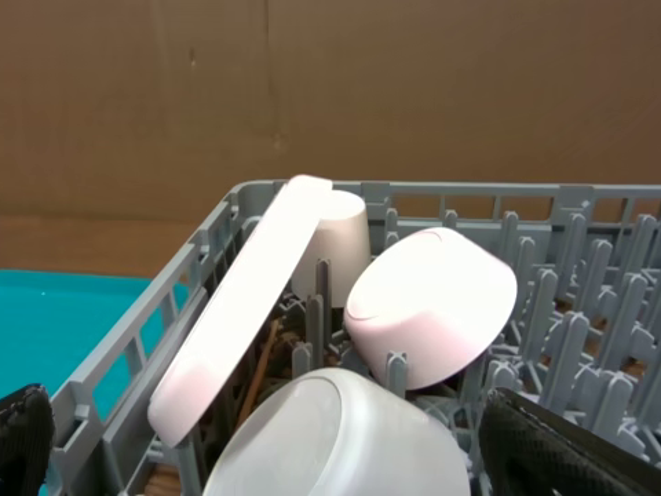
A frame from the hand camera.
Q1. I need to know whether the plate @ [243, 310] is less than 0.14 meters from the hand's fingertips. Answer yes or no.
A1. Yes.

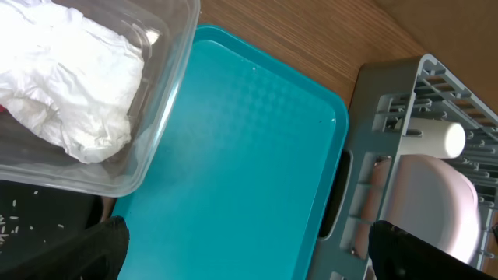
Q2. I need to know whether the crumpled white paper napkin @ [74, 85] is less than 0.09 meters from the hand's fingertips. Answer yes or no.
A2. No.

